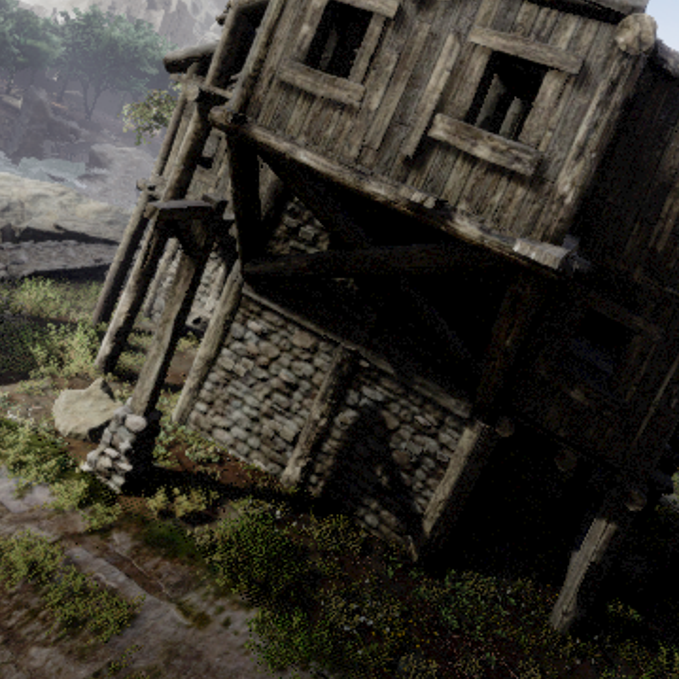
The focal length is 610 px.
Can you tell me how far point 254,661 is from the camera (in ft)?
24.9

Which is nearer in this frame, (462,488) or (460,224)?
(460,224)

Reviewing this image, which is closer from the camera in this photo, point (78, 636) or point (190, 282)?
point (78, 636)

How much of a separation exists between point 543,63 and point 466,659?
25.8 ft

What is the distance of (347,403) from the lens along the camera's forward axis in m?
10.6

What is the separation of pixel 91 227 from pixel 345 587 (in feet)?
68.6

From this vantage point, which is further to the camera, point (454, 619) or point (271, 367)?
point (271, 367)

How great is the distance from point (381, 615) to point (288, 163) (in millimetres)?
6432

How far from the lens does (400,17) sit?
282 inches

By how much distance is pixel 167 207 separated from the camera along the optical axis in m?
7.36

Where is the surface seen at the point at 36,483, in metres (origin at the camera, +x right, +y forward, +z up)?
(-4.27, 8.93, -1.94)

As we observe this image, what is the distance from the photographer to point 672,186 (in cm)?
828

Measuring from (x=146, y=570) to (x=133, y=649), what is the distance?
1.17 metres

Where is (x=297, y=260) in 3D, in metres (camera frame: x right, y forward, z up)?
(-0.67, 9.71, 1.34)

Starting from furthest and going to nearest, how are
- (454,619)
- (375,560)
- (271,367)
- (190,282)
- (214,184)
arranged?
1. (214,184)
2. (271,367)
3. (375,560)
4. (454,619)
5. (190,282)

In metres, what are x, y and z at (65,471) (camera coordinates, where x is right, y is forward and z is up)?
(-4.13, 9.52, -1.90)

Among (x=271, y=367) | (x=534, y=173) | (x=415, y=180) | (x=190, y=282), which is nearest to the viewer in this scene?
(x=534, y=173)

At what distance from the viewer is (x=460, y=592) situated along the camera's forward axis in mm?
10188

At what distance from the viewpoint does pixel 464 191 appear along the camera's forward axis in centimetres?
720

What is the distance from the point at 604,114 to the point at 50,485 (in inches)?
344

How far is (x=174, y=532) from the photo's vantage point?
9.19 metres

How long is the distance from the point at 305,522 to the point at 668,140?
26.5ft

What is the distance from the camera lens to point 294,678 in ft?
25.0
